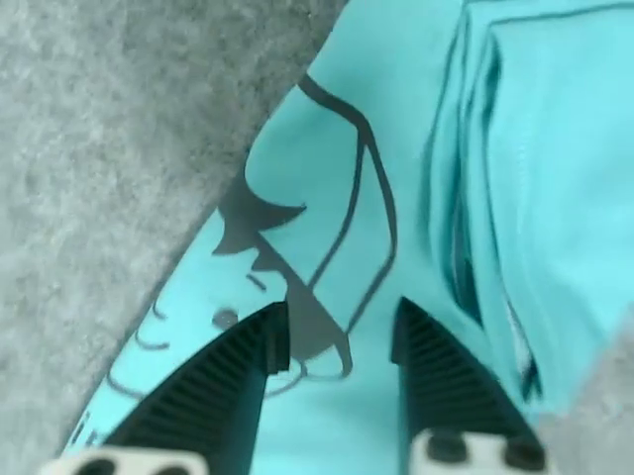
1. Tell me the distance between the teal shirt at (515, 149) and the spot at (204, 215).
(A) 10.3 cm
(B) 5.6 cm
A
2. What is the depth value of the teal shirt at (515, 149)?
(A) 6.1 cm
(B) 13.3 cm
B
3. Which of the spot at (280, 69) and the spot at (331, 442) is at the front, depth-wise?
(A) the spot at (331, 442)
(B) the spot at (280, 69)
B
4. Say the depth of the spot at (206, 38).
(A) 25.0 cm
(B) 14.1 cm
B
